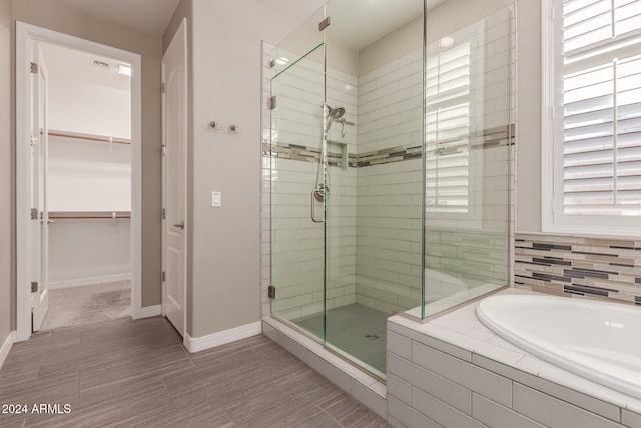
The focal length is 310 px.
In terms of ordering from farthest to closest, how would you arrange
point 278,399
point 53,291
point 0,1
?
point 53,291
point 0,1
point 278,399

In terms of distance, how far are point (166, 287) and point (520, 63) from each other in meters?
3.35

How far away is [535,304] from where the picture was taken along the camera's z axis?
1.69 m

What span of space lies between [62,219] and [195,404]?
369 cm

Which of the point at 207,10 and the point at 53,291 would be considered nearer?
the point at 207,10

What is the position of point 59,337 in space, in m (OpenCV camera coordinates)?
(-2.07, 0.98, 2.42)

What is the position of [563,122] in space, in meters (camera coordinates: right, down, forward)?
(1.50, -0.56, 1.88)

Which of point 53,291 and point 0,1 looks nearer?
point 0,1

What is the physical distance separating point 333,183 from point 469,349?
1477mm

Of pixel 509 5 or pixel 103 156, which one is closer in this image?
pixel 509 5

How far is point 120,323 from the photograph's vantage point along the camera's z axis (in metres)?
2.74

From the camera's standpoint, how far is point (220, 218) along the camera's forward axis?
7.60ft

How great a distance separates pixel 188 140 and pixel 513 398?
2.35 meters

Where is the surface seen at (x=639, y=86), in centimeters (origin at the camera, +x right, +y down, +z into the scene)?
(168, -67, 161)

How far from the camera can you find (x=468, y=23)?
6.66 ft

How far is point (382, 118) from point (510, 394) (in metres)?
1.75

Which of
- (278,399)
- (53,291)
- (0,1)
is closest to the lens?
(278,399)

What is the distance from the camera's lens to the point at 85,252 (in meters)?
4.13

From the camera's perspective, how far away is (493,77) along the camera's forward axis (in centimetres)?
209

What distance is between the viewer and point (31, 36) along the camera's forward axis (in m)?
2.38

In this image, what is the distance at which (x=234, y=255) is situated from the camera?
2.39 metres

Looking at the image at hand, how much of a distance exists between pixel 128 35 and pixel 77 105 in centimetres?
196

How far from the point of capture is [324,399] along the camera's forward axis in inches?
65.2
